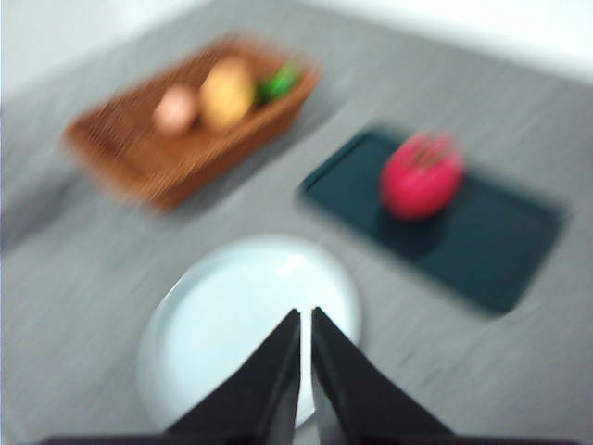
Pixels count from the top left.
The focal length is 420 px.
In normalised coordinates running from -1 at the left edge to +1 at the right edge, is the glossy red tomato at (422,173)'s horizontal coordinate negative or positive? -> positive
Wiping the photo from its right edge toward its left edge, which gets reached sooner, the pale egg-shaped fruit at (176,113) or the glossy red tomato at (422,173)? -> the glossy red tomato
